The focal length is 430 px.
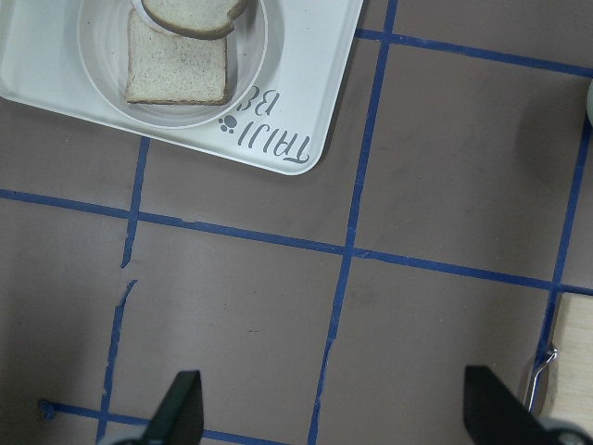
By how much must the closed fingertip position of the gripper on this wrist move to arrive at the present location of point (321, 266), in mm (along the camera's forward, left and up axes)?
(326, -15, 8)

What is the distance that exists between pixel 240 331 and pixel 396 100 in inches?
12.25

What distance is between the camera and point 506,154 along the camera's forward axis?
476mm

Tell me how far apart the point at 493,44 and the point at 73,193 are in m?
0.49

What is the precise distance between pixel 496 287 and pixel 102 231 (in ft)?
1.46

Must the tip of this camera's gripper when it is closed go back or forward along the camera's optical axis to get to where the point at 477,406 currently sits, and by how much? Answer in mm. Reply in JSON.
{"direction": "back", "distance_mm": 26}

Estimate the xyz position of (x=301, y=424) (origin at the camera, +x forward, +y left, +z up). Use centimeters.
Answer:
(49.8, -0.4, -23.3)

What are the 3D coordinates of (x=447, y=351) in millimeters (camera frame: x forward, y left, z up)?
(490, -170, -147)

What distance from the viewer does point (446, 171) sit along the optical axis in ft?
1.57

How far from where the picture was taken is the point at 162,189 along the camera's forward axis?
0.48 meters

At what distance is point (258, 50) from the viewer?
473mm

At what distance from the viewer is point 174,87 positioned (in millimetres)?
468

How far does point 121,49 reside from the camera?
0.47 meters

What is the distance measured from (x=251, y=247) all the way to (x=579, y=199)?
369mm

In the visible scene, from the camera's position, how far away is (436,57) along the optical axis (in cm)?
47.0

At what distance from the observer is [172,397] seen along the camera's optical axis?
0.12 m

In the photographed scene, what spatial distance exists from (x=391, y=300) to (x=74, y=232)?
0.36 meters

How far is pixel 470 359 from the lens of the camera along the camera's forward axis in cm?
49.1

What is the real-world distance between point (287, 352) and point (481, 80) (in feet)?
1.22

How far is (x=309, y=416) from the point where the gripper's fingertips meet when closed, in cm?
37.6

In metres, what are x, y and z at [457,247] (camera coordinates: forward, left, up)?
(0.483, -0.178, -0.027)

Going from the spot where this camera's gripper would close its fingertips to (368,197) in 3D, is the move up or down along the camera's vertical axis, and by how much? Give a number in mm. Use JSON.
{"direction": "up", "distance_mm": 86}
